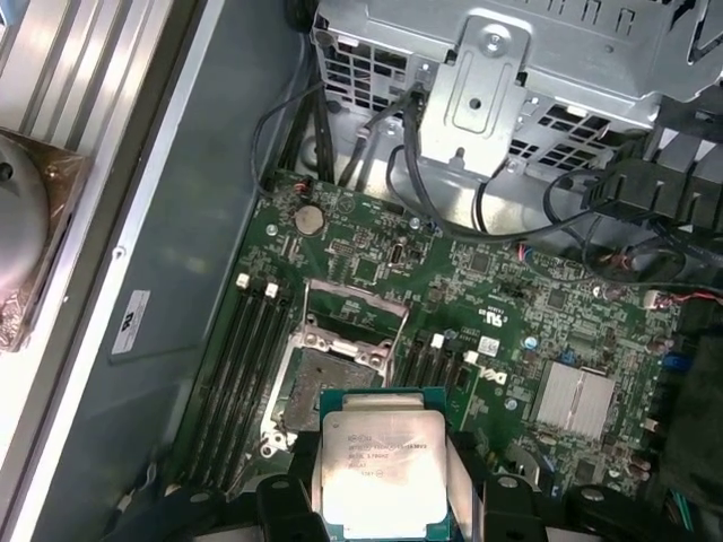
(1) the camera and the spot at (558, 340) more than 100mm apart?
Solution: yep
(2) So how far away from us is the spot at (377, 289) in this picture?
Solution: 313mm
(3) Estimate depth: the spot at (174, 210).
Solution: 200mm
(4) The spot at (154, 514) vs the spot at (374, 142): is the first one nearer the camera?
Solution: yep
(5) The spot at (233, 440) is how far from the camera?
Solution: 307mm
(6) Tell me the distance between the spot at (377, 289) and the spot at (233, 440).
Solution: 144mm
